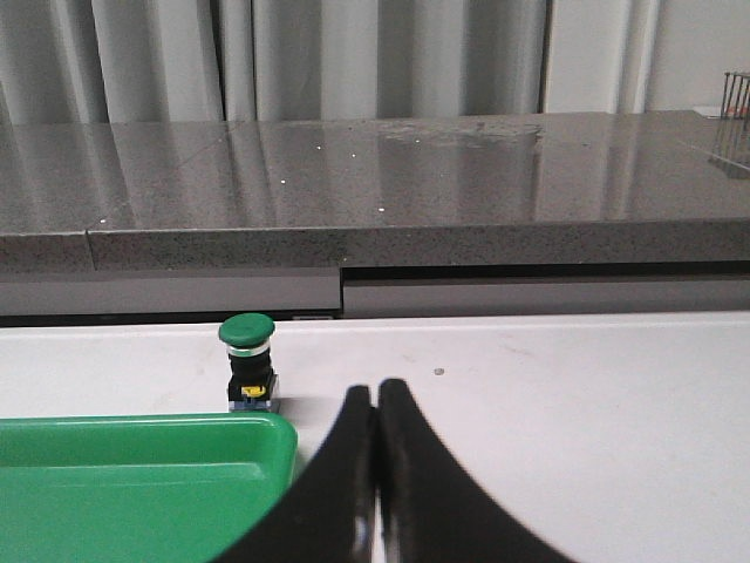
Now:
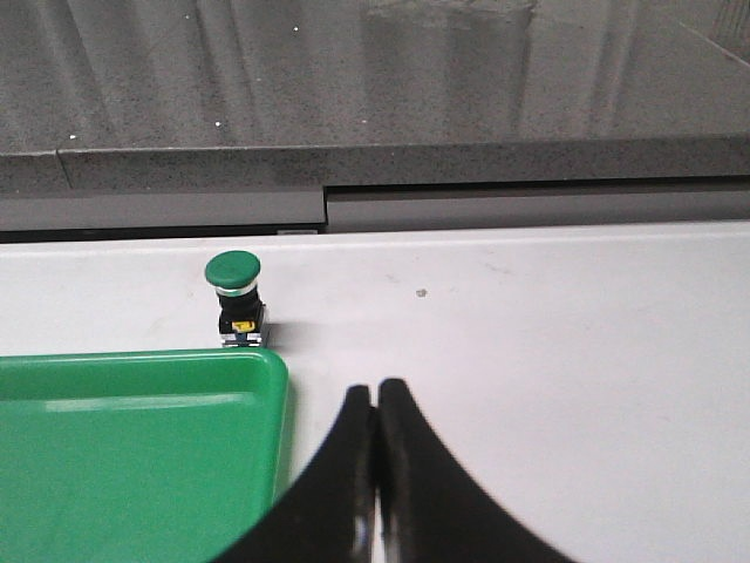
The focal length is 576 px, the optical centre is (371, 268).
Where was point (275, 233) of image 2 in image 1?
[291, 319]
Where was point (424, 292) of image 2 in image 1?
[442, 371]
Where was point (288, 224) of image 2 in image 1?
[304, 310]
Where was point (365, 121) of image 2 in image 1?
[382, 209]
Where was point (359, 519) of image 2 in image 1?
on the gripper
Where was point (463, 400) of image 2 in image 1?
[487, 475]
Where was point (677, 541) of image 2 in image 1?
out of view
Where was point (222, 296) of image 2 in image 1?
[233, 356]
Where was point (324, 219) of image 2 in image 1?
[339, 305]
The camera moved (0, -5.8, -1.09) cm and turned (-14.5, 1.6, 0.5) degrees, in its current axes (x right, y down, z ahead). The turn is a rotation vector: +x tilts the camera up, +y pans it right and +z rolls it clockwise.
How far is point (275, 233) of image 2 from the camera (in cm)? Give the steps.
Same point in image 1: (291, 319)
Lens distortion: small
With the camera's turn undone = (291, 319) rotated by (14.5, -1.6, -0.5) degrees = (273, 173)
Shift in y = 173 − 233 = -60 px
Pixels from centre = 173 − 268 = -95 px
Depth = (focal length × move down − pixels from centre × move ahead) / shift = (576 × (-5.8) − (-95) × (-1.09)) / (-60) = (-3340.8 − 103.55) / (-60) = -3444.35 / (-60) = 57.4 cm
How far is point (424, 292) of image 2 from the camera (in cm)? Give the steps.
Same point in image 1: (442, 371)
Lens distortion: small
With the camera's turn undone = (442, 371) rotated by (14.5, -1.6, -0.5) degrees = (425, 223)
Shift in y = 223 − 292 = -69 px
Pixels from centre = 223 − 268 = -45 px
Depth = (focal length × move down − pixels from centre × move ahead) / shift = (576 × (-5.8) − (-45) × (-1.09)) / (-69) = (-3340.8 − 49.05) / (-69) = -3389.85 / (-69) = 49.1 cm
